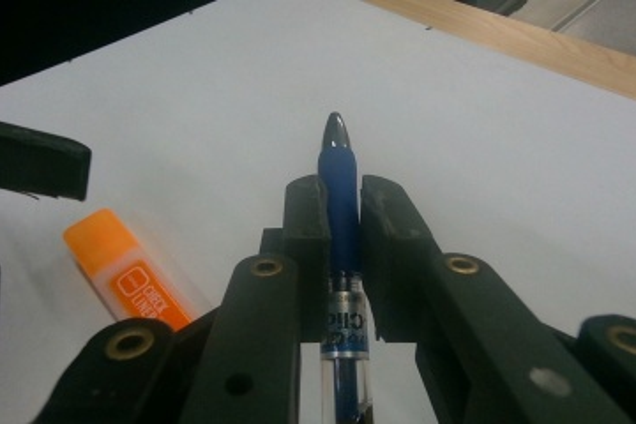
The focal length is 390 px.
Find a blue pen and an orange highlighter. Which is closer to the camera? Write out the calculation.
Blue pen: pixel (343, 347), depth ≈ 7.8 cm
Orange highlighter: pixel (136, 292), depth ≈ 16.6 cm
Depths: 7.8 < 16.6
Answer: blue pen
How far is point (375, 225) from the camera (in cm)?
8.2
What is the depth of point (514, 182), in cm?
21.6
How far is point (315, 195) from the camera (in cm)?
8.8
